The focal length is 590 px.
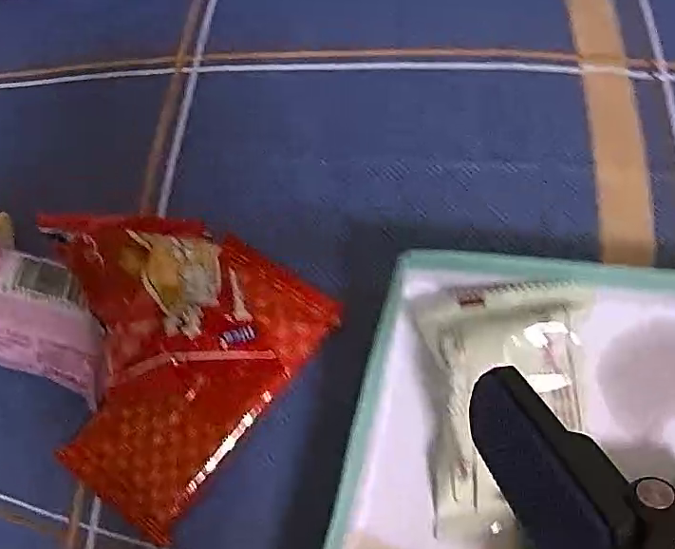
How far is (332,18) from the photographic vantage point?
0.27 m

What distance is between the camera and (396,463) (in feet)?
0.68

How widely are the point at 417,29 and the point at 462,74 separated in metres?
0.03

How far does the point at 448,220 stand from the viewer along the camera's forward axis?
23.4 cm

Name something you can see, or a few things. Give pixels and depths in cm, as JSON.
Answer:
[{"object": "red packets", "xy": [205, 364], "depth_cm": 20.0}]

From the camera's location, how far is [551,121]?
241 millimetres

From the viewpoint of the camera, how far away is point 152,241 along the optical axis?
0.616 feet

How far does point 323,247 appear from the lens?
0.24 metres

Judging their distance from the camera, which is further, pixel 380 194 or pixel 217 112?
pixel 217 112

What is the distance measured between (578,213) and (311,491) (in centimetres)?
15.1

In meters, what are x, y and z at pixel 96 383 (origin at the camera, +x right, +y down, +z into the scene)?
(-0.095, 0.046, 0.220)

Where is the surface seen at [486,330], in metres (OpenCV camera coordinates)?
(0.052, 0.020, 0.199)

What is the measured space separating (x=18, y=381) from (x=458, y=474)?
19.0 cm

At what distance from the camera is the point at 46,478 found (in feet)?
0.72

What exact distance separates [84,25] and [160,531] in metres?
0.27

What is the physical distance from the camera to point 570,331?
194mm

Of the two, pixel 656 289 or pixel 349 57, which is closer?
pixel 656 289
